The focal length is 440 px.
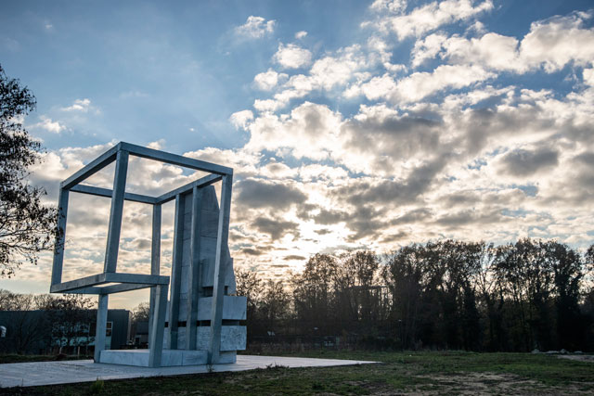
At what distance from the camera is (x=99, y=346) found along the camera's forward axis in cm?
1756

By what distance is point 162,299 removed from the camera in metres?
14.5

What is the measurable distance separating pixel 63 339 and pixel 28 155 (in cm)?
3056

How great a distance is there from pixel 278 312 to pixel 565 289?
86.3 feet

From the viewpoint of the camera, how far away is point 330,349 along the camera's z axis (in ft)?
95.7

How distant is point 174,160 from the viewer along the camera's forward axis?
53.9 feet

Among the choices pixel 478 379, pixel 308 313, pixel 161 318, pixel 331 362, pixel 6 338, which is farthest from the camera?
pixel 308 313

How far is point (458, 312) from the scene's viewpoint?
124 feet

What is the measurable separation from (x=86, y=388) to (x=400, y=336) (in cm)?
3311

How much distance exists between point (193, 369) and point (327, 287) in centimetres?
3137

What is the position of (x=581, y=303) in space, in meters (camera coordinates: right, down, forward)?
(23.05, 8.57, 36.03)

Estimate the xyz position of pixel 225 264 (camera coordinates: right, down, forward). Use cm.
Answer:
(-275, 255, 1698)

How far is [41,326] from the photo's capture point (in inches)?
1432

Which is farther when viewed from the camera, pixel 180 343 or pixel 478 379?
pixel 180 343

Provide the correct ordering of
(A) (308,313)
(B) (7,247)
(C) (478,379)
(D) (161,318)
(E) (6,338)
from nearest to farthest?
(B) (7,247)
(C) (478,379)
(D) (161,318)
(E) (6,338)
(A) (308,313)

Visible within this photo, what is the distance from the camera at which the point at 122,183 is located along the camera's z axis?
1489 centimetres

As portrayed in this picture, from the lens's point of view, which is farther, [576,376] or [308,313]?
[308,313]

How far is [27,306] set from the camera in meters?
52.7

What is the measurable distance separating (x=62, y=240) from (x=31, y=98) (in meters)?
8.54

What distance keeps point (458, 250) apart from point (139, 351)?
1227 inches

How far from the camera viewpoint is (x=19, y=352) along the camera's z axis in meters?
29.0

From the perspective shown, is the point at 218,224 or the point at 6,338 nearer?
the point at 218,224

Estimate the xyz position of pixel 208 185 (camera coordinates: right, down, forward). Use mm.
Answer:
(-3836, -562, 19250)
